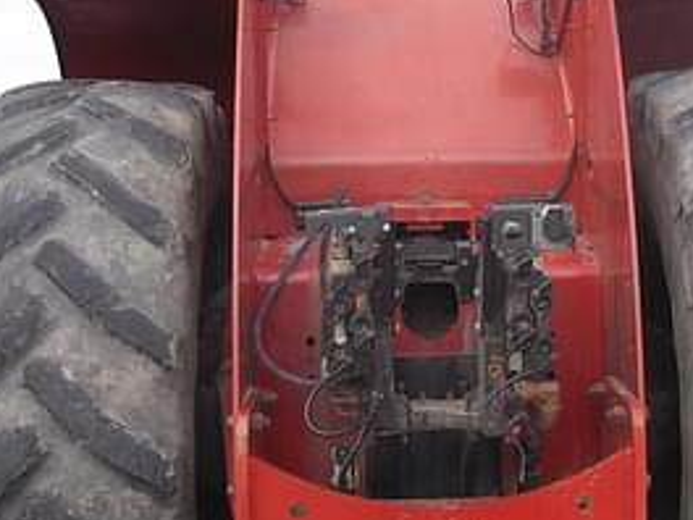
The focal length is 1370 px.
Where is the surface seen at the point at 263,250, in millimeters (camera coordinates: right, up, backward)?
(-172, 20, -2889)

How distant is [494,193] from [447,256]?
306 mm

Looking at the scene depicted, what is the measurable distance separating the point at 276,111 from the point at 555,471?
39.8 inches

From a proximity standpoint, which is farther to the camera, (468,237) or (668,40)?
(668,40)

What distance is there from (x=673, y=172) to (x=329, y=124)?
81 cm

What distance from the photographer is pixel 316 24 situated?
3.26 metres

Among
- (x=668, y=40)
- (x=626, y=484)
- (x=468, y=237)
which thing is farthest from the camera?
(x=668, y=40)

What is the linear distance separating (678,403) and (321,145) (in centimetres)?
96

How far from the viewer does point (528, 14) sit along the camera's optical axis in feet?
10.6

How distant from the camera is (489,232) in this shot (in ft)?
8.55

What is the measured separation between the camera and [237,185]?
2.62 meters

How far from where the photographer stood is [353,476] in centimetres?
277

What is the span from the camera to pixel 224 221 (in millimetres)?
3139

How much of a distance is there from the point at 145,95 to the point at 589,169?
96 centimetres

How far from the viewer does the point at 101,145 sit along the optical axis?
2737 mm

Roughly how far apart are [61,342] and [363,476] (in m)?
0.68

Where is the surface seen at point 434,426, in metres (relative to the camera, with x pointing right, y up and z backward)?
(0.17, -0.33, -2.68)

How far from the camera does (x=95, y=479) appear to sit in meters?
2.54

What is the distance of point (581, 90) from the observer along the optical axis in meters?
3.00

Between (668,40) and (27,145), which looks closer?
(27,145)

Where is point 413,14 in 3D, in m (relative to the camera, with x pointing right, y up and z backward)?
(0.16, 0.59, -3.27)

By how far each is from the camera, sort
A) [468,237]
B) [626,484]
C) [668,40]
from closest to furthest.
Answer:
[626,484] < [468,237] < [668,40]

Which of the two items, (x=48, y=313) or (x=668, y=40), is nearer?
(x=48, y=313)
